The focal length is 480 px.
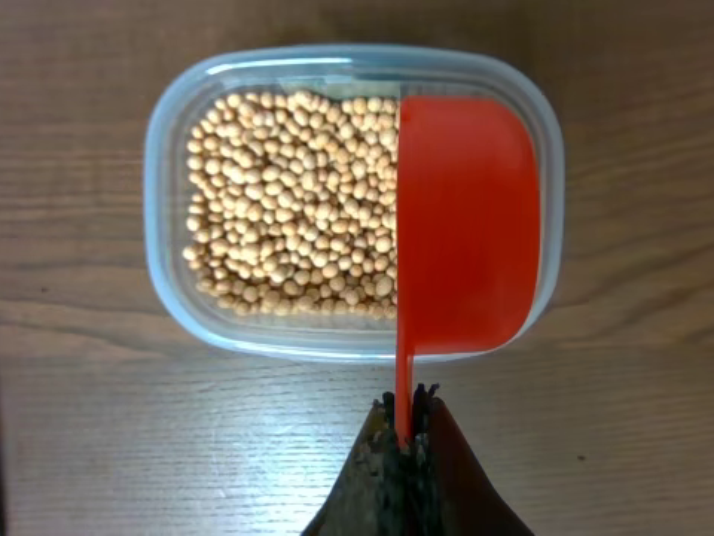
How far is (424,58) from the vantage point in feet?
0.586

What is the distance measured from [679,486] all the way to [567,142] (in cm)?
19.9

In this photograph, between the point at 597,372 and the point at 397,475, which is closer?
the point at 397,475

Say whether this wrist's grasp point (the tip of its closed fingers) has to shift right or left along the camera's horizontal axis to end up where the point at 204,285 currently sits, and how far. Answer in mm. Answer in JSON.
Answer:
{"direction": "left", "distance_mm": 69}

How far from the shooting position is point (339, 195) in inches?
8.16

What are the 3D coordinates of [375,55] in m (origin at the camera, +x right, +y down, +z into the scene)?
(0.007, -0.079, 0.180)

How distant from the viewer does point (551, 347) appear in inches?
10.01

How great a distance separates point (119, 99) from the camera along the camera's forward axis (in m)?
0.263

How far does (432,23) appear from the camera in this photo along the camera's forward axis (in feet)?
0.798

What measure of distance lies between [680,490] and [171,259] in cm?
28.8

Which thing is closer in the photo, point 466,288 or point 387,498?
point 387,498

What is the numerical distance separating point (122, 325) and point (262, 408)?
90 mm

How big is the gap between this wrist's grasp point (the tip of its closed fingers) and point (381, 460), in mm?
25

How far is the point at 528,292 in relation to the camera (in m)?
0.092

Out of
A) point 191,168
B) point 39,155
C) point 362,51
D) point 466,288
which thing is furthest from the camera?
point 39,155

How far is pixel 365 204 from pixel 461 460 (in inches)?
5.86

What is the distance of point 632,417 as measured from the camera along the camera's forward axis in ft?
0.829

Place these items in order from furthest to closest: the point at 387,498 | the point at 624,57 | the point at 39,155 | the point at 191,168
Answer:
1. the point at 39,155
2. the point at 624,57
3. the point at 191,168
4. the point at 387,498

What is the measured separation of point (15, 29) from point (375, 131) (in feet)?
0.682

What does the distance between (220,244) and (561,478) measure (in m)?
0.219

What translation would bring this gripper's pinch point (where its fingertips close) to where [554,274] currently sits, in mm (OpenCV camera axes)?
(69, -32, 87)

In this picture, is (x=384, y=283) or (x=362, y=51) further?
(x=384, y=283)

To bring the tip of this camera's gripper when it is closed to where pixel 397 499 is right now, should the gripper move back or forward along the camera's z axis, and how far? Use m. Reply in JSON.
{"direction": "back", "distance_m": 0.021}

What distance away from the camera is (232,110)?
0.654 ft

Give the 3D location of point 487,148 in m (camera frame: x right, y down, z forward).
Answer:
(0.026, -0.023, 0.093)

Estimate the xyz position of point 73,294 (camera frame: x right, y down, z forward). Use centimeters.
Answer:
(-15.5, 1.4, 27.6)

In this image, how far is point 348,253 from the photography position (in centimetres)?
21.1
